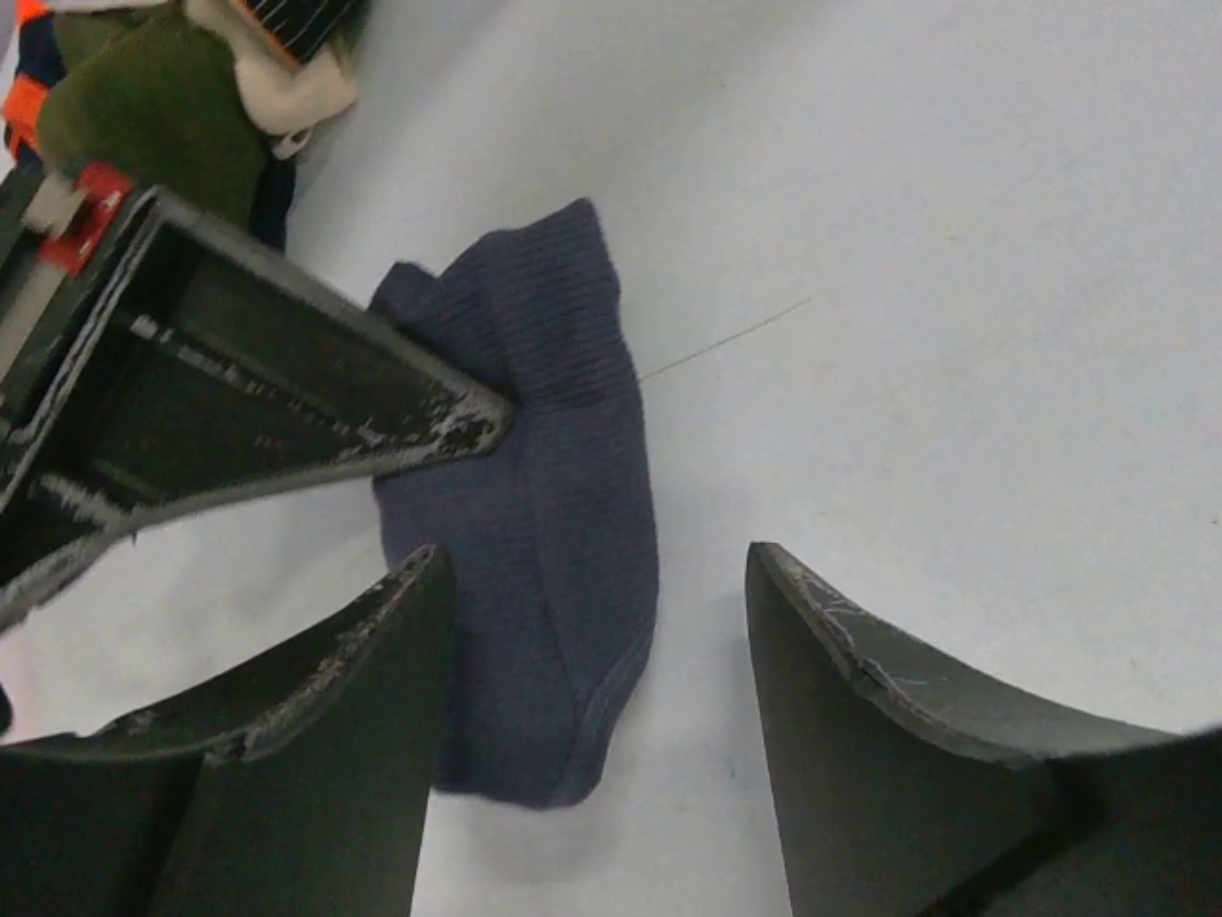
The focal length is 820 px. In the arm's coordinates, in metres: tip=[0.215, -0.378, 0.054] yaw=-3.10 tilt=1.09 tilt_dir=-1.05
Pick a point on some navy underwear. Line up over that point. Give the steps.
Navy underwear: pixel (548, 516)
Spot straight below the gripper: (721, 551)
Gap right in the image ≈ -0.027 m
Gap up in the image ≈ 0.008 m
Image right, in the arm's axes = (cos(yaw), sin(yaw)) = (cos(-3.10), sin(-3.10)) = (-0.999, -0.042)
Image up, in the arm's axes = (-sin(yaw), cos(yaw)) = (0.042, -0.999)
Move = gap right * image right + gap up * image up = -0.027 * (-0.999, -0.042) + 0.008 * (0.042, -0.999) = (0.027, -0.007) m
Goal = tip + move = (0.215, -0.378) + (0.027, -0.007) = (0.242, -0.385) m
Distance to move = sqrt(0.027^2 + (-0.007)^2) = 0.028 m
Already lined up (within 0.02 m)? 0.028 >= 0.02, so no
